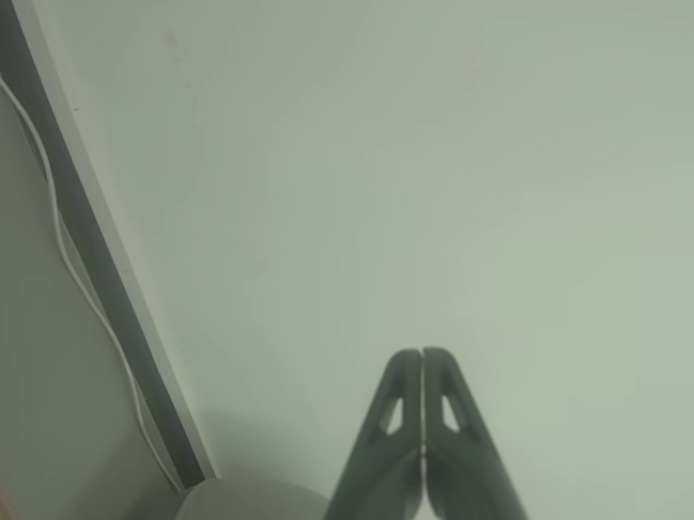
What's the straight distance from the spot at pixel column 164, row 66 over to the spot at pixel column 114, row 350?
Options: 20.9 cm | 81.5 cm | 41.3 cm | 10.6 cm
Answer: 41.3 cm
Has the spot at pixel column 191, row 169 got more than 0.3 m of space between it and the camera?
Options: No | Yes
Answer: Yes
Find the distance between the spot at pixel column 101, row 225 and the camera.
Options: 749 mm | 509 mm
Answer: 749 mm
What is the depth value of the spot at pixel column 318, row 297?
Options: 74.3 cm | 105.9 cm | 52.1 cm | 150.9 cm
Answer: 74.3 cm
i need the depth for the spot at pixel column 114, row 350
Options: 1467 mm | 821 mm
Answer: 821 mm
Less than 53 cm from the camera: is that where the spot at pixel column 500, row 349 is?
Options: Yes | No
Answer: No
